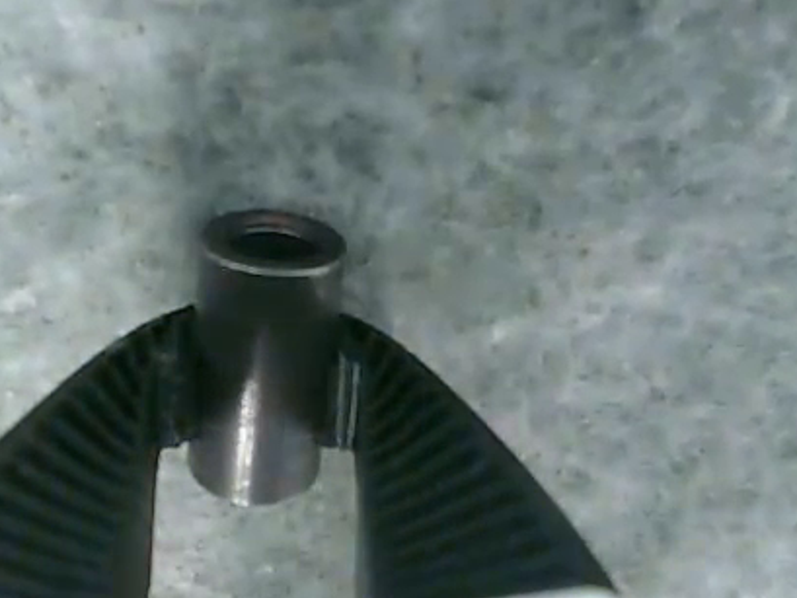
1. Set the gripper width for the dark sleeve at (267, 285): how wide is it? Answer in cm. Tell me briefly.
Around 1.8 centimetres across.
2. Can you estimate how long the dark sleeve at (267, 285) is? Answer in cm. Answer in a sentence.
I'd say 3.9 centimetres.
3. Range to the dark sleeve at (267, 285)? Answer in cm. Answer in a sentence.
I'd estimate 10.5 centimetres.
